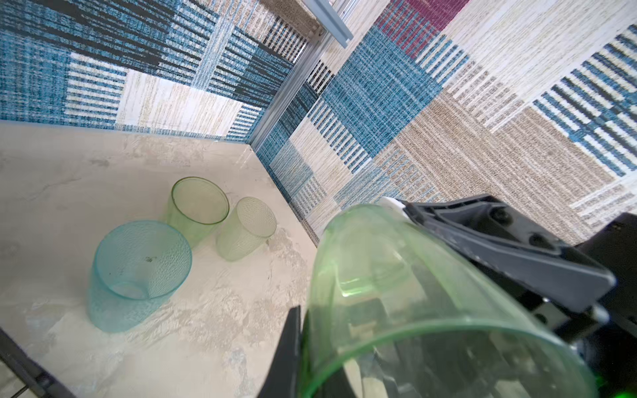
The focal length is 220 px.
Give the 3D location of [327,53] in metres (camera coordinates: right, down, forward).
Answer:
(0.057, -0.332, 0.571)

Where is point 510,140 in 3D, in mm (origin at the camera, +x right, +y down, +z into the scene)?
(369, -86, 400)

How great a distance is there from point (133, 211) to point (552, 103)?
69.6 centimetres

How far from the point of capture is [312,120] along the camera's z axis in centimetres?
61.8

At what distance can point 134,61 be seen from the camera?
0.378 meters

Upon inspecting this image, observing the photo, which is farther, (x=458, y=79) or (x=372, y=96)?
(x=372, y=96)

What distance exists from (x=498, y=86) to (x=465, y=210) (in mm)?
416

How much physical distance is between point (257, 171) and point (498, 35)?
0.573 metres

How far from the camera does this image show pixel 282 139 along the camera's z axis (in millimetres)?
684

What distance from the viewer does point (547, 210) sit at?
38.4 cm

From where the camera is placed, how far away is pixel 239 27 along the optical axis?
0.440 metres

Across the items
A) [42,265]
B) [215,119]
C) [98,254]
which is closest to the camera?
[98,254]

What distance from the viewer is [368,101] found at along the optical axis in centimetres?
53.1

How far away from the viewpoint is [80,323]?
241 millimetres

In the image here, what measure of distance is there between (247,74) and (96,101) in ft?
0.959

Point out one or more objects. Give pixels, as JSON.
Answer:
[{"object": "teal cup", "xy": [138, 272]}]

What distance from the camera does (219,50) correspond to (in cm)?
45.2

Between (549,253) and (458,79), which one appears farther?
(458,79)
